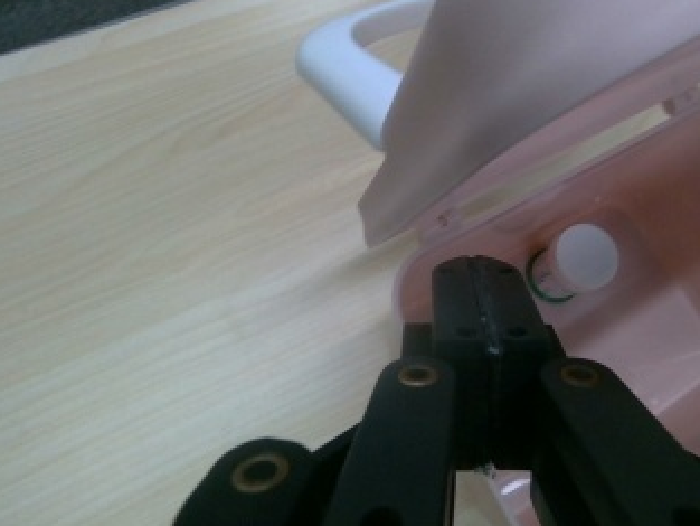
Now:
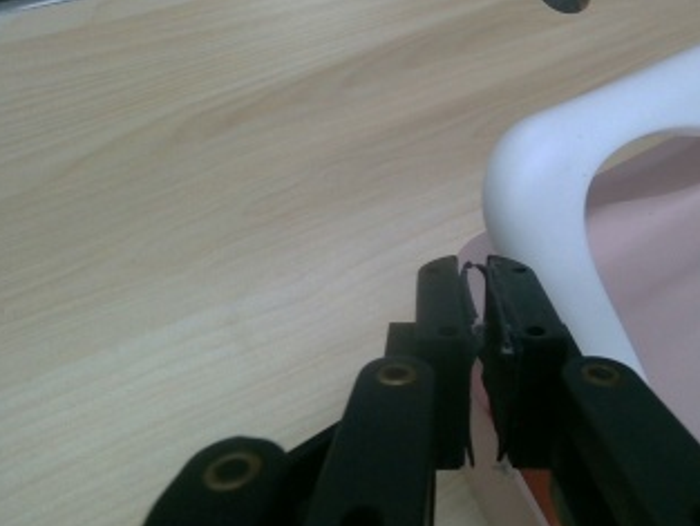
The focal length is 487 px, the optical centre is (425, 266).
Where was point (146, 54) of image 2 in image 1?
[146, 77]
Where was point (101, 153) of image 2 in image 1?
[108, 167]
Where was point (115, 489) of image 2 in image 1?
[124, 466]
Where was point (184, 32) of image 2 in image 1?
[179, 55]
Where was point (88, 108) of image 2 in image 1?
[96, 128]
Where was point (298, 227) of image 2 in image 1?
[285, 226]
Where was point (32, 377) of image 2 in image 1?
[51, 368]
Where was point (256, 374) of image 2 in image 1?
[249, 361]
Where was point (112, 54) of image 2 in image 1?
[116, 79]
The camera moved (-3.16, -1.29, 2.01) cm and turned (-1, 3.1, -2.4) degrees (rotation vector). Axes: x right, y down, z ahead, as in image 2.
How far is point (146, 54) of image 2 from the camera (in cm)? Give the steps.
In image 1: (146, 77)
Lens distortion: small
Corrected for the turn = (146, 77) rotated by (1, -3.1, 2.4) degrees = (116, 48)
Disparity in x = 116 - 146 = -30 px
Pixels from centre = 116 - 425 = -309 px
Depth = (focal length * move right - pixels from centre * move ahead) / disparity = (487 * (-3.16) - (-309) * 2.01) / (-30) = (-1538.92 - (-621.09)) / (-30) = -917.83 / (-30) = 30.6 cm
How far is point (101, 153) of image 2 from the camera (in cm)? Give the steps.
In image 1: (108, 167)
Lens distortion: small
Corrected for the turn = (108, 167) rotated by (1, -3.1, 2.4) degrees = (73, 140)
Disparity in x = 73 - 101 = -28 px
Pixels from centre = 73 - 425 = -352 px
Depth = (focal length * move right - pixels from centre * move ahead) / disparity = (487 * (-3.16) - (-352) * 2.01) / (-28) = (-1538.92 - (-707.52)) / (-28) = -831.4 / (-28) = 29.7 cm
